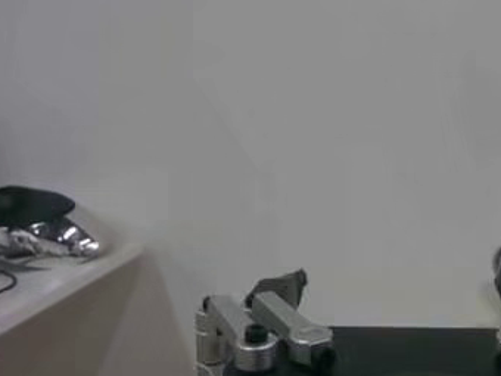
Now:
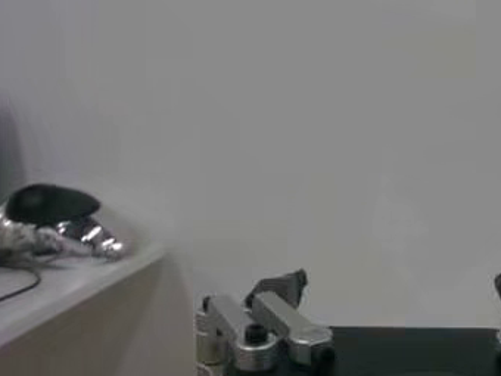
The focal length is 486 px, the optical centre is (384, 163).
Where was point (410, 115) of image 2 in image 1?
[383, 105]
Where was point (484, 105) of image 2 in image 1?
[455, 93]
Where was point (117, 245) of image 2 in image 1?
[94, 244]
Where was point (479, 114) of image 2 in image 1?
[451, 101]
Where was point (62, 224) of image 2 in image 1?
[36, 226]
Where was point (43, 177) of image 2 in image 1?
[12, 180]
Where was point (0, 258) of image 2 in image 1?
out of view
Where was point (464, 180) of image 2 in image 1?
[439, 167]
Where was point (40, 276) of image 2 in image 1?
[15, 278]
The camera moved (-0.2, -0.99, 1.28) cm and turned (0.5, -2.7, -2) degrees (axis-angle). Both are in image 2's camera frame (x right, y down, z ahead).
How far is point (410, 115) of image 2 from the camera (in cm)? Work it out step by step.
In image 1: (383, 105)
Lens distortion: small
Without the rotation = (383, 105) rotated by (-0.5, 2.7, 2) degrees = (408, 110)
Disparity in y = 110 - 115 = -5 px, too small to triangulate
Depth by eye ≈ 69.4 cm
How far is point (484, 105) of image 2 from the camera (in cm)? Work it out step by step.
In image 1: (455, 93)
Lens distortion: small
Without the rotation = (455, 93) rotated by (-0.5, 2.7, 2) degrees = (481, 100)
Disparity in y = 100 - 105 = -5 px, too small to triangulate
Depth by eye ≈ 68.5 cm
